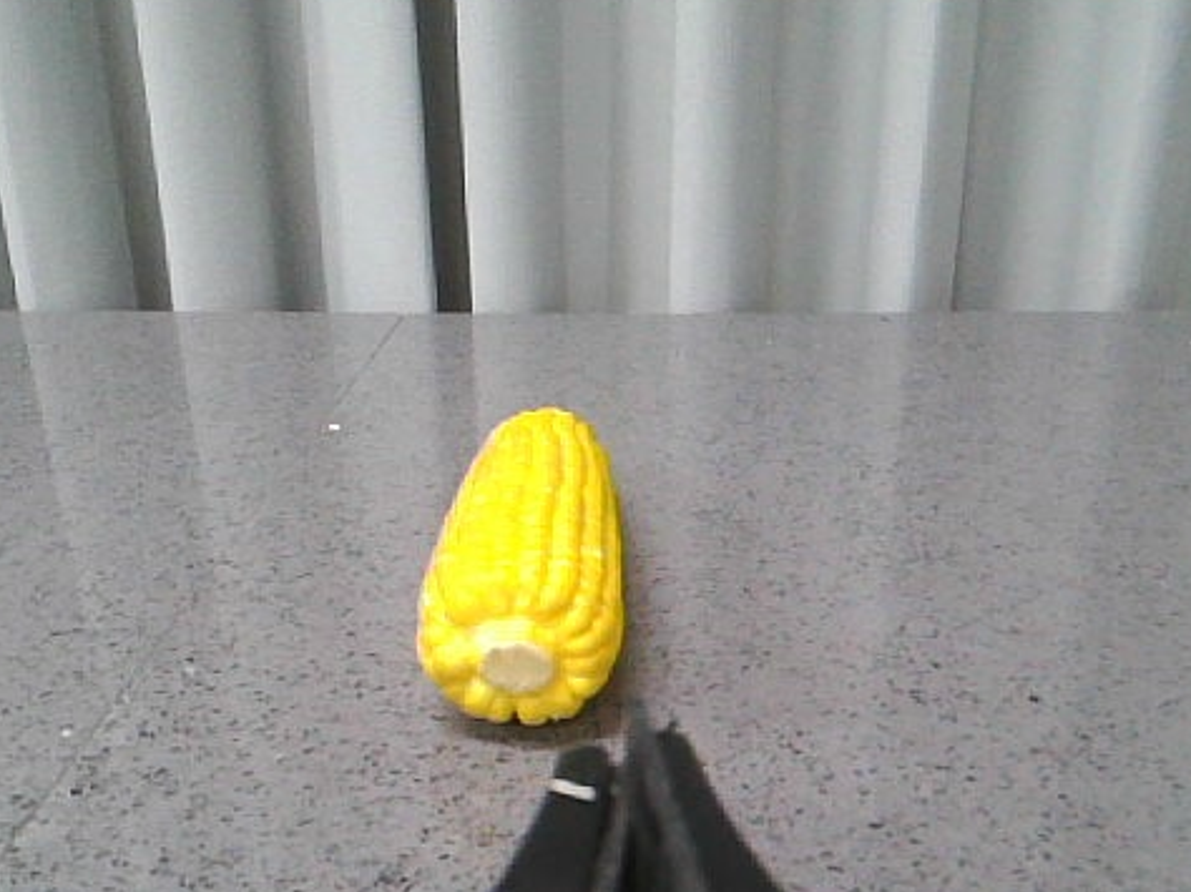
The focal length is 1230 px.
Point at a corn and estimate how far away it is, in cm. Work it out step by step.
Pixel: (518, 639)
Edge pixels: (430, 565), (619, 565)
Size in the image = 619 - 430 = 189 px
True size ~ 4.7 cm
Depth = focal length * true size / size in the image = 1230 * 4.7 / 189 = 30.6 cm
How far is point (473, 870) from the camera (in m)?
0.260
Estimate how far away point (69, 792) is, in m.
0.286
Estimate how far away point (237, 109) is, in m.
0.690
